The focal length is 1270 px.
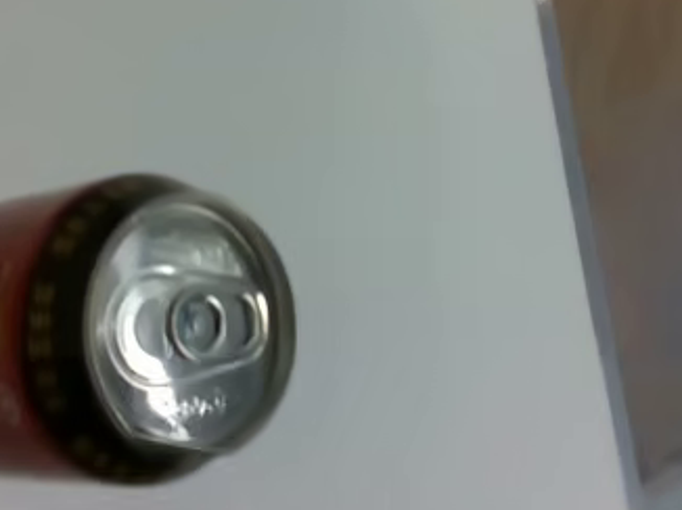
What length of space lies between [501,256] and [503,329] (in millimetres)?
28

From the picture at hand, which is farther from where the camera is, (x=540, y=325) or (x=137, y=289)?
(x=540, y=325)

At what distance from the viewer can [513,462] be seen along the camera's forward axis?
0.488 metres

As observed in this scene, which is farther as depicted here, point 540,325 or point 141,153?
point 540,325

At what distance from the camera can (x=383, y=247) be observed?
440 millimetres

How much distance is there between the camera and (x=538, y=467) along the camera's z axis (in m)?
0.498

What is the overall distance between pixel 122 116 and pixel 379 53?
11.4 cm

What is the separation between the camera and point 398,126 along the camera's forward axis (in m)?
0.447

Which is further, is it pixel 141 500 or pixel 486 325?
pixel 486 325

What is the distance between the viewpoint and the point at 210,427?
0.781 ft

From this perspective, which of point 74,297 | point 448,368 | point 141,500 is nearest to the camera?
point 74,297

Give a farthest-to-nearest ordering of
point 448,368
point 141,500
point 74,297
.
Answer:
point 448,368, point 141,500, point 74,297

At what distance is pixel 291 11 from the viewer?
1.351 feet

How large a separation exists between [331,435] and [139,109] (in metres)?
0.127

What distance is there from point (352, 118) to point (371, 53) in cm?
2.5

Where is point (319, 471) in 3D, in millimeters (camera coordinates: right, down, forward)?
(-7, 69, 415)

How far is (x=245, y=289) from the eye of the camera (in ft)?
0.802

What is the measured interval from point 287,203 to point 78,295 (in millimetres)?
186

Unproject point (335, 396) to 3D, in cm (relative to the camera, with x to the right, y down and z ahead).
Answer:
(-0.2, 4.6, 42.1)

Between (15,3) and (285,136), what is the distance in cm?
10.3

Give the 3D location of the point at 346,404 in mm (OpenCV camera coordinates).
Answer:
(2, 49, 424)

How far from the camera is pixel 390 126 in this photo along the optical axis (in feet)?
1.456

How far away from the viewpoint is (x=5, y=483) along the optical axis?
336 millimetres
